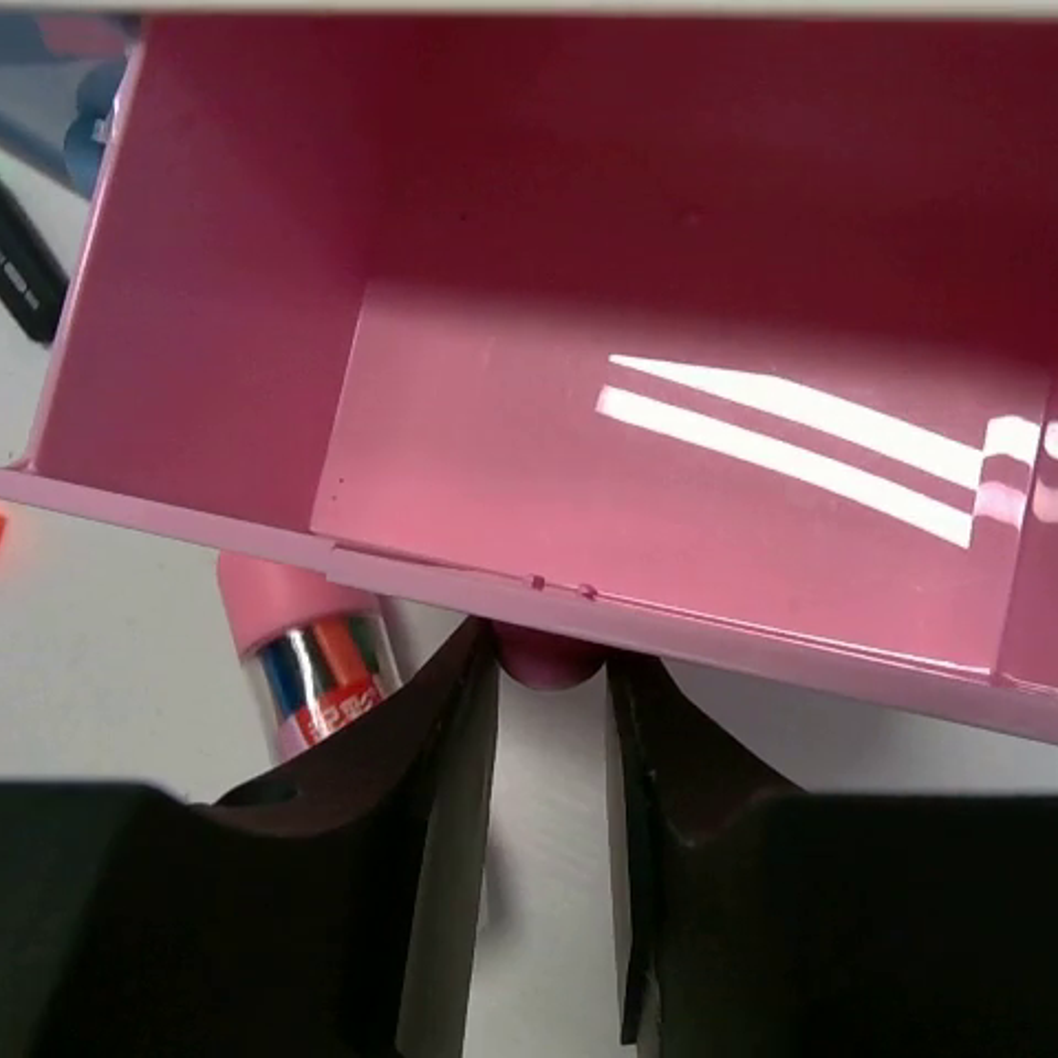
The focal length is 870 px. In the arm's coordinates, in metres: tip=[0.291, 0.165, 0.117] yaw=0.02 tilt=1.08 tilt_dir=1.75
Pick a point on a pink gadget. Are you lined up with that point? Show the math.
Pink gadget: pixel (305, 651)
Where the gripper would land if lowered vertically: (554, 638)
Offset right in the picture ≈ -0.095 m
Offset up in the picture ≈ 0.001 m
Picture right, in the arm's axes = (cos(yaw), sin(yaw)) = (cos(0.02), sin(0.02)) = (1.000, 0.020)
Picture up, in the arm's axes = (-sin(yaw), cos(yaw)) = (-0.020, 1.000)
Move = offset right × picture right + offset up × picture up = -0.095 × (1.000, 0.020) + 0.001 × (-0.020, 1.000) = (-0.095, -0.001) m
Goal = tip + move = (0.291, 0.165) + (-0.095, -0.001) = (0.196, 0.164) m
Length of the move = √((-0.095)² + (-0.001)²) = 0.095 m
Lined up (within 0.02 m)? 0.095 ≥ 0.02, so no
